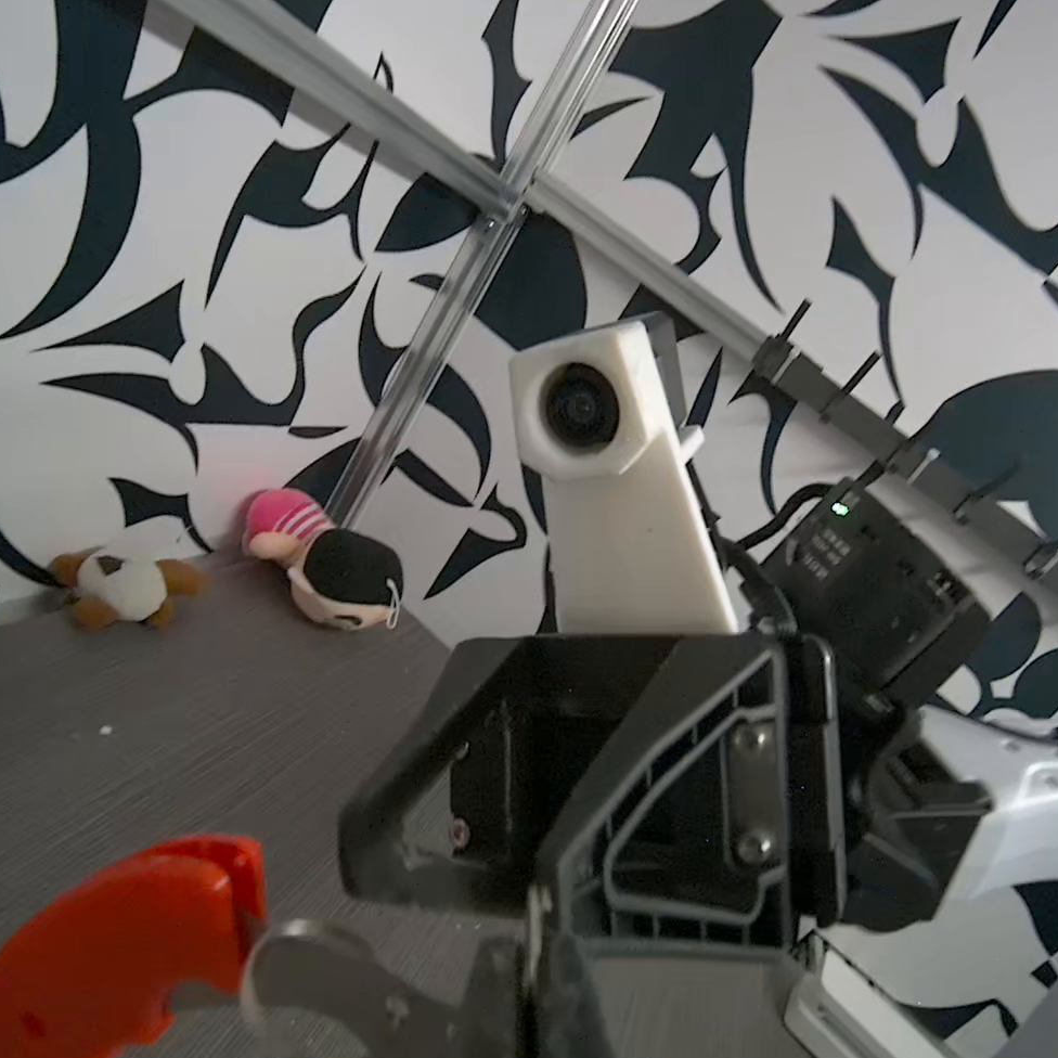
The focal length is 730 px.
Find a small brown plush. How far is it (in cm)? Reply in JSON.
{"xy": [125, 585], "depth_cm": 57.2}
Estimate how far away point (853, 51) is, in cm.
67.6
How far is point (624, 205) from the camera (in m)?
0.770
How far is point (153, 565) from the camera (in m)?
0.601
